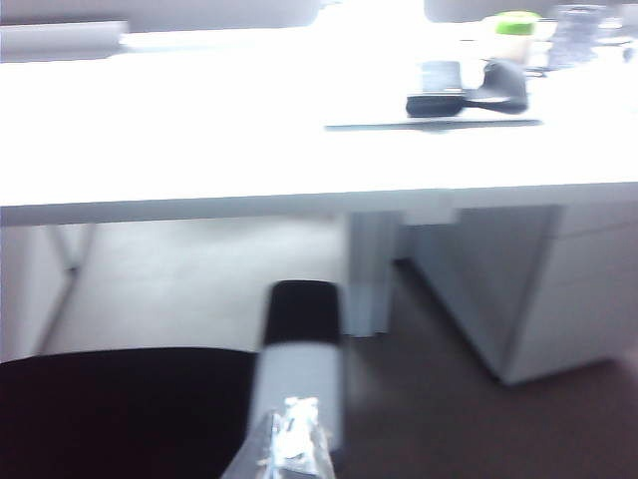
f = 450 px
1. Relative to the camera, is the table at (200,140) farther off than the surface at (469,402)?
No
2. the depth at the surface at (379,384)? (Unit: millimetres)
1245
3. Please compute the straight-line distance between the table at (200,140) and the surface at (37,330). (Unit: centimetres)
101.8
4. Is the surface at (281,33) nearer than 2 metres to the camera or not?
Yes
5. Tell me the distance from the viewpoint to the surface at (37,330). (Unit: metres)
1.260
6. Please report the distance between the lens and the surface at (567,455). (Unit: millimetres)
1072
